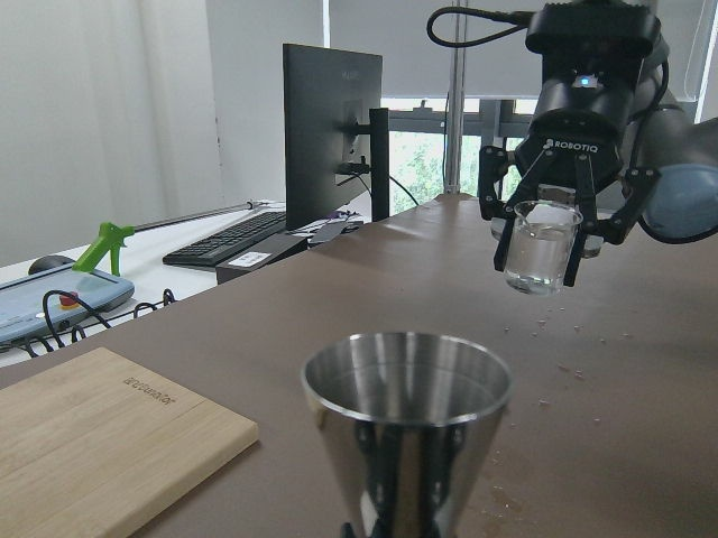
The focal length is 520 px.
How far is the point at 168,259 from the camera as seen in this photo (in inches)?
45.96

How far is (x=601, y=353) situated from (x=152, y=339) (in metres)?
0.521

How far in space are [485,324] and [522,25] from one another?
359 mm

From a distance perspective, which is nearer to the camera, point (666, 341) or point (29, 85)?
point (666, 341)

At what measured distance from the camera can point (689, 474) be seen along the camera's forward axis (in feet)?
1.332

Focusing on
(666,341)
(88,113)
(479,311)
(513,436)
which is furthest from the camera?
(88,113)

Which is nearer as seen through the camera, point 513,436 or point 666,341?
point 513,436

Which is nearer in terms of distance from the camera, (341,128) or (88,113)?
(341,128)

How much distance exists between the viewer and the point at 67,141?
7.988 ft

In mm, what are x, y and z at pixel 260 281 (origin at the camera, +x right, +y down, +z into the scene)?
(-151, 15, 799)

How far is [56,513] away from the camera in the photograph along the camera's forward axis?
34.9 cm

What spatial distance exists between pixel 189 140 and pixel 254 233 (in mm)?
1294

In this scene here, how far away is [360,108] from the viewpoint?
1.152 metres

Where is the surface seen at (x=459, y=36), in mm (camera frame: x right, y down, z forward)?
(235, -556, 1230)

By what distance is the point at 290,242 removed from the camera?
110.9 cm

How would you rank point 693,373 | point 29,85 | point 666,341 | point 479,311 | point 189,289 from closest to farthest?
point 693,373
point 666,341
point 479,311
point 189,289
point 29,85

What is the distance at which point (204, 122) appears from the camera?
90.40 inches

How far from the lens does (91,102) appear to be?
2.490 meters

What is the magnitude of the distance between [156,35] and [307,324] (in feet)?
6.996

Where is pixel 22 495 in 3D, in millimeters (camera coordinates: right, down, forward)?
(-236, 157, 363)

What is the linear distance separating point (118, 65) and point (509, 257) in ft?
8.239

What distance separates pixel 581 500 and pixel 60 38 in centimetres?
273.7

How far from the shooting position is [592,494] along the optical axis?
38.8cm
